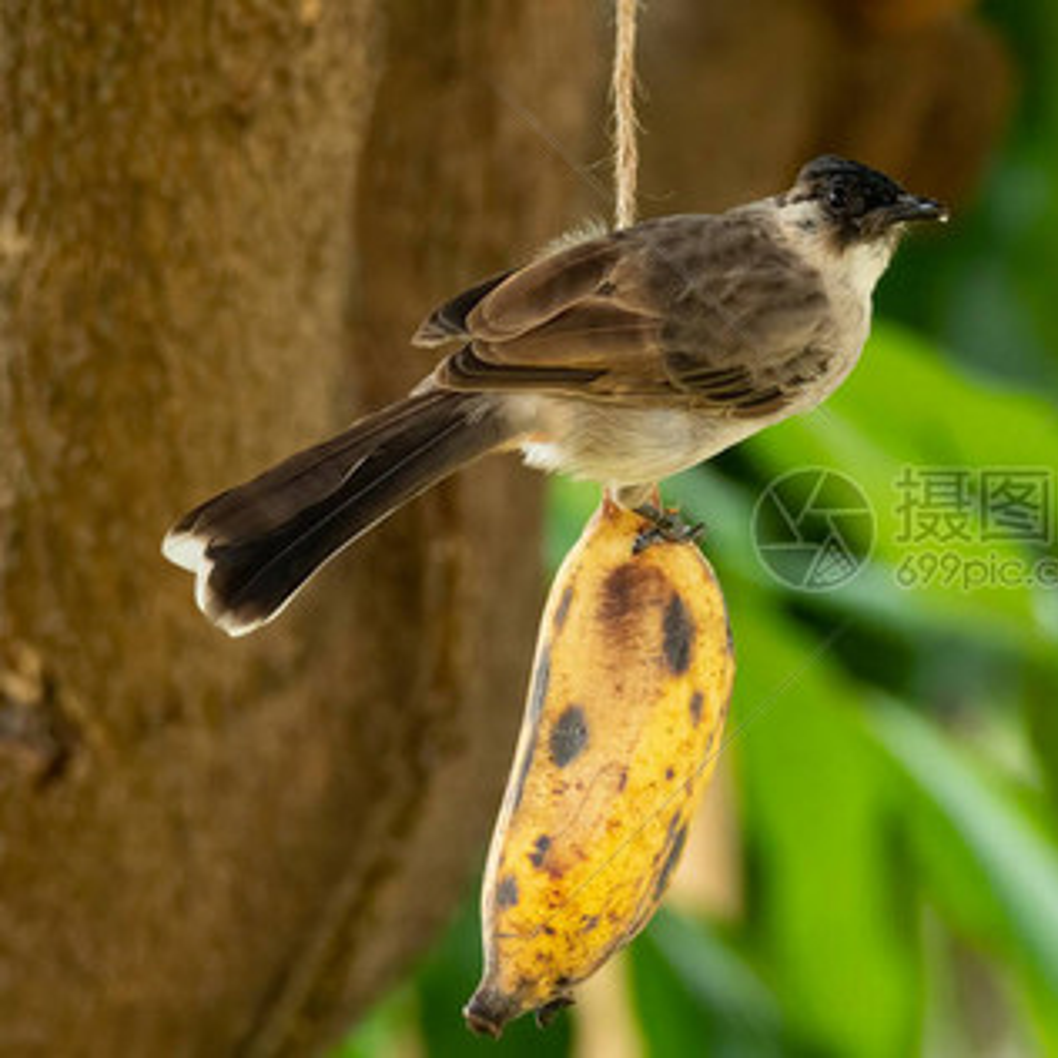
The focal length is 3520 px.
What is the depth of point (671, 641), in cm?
78.0
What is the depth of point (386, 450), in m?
0.76
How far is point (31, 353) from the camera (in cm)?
99.1
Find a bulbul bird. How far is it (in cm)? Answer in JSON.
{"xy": [580, 376], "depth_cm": 74.8}
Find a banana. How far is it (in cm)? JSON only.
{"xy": [600, 761], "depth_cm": 76.0}
